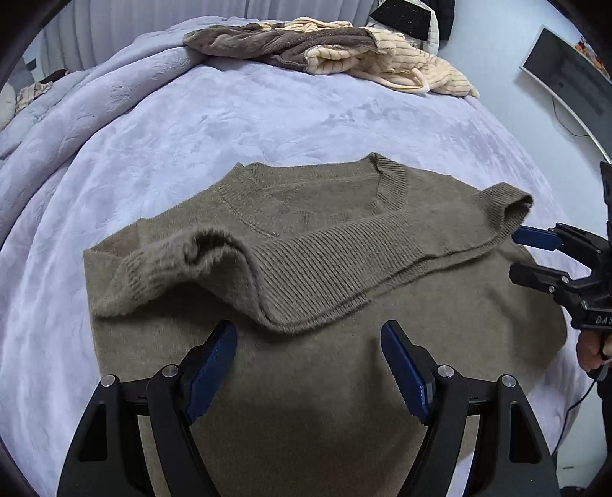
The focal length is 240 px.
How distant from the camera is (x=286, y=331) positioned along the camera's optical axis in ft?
0.43

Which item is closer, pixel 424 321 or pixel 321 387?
pixel 321 387

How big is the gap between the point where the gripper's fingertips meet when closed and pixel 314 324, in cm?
0.7

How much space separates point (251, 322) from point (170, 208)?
119 millimetres

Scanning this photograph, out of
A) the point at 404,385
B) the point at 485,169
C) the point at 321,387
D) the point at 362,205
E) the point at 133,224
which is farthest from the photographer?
the point at 485,169

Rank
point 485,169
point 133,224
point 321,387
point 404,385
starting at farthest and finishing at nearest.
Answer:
point 485,169
point 133,224
point 321,387
point 404,385

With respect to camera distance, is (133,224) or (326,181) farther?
(326,181)

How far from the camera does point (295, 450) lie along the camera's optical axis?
0.10 m

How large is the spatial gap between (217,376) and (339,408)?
0.07 metres

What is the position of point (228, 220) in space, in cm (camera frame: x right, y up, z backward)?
(-6.0, 3.2, -17.0)

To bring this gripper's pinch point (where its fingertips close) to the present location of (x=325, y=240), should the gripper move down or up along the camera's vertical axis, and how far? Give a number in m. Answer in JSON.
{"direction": "up", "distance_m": 0.049}

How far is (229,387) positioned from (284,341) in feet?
0.14

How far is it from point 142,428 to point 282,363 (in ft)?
0.33

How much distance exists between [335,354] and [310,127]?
0.778ft

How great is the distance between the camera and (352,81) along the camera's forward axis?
325 mm

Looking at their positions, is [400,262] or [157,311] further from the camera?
[400,262]

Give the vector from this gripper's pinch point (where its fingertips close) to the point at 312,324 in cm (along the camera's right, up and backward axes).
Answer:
(0.3, -0.2, -0.5)

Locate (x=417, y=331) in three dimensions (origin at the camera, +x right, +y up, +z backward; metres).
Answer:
(0.075, -0.048, -0.146)

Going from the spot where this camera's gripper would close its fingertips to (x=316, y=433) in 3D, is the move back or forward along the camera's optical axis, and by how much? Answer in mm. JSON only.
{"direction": "back", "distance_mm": 22}

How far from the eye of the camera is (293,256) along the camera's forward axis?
0.470ft

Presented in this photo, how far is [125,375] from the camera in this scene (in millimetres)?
102

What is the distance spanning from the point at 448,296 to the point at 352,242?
0.09 m

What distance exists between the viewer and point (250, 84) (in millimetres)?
286

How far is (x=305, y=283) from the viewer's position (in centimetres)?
14.0

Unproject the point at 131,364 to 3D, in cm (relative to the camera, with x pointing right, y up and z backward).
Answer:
(-10.9, -6.4, -10.7)

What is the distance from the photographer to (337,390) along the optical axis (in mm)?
124

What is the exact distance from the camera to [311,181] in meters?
0.20
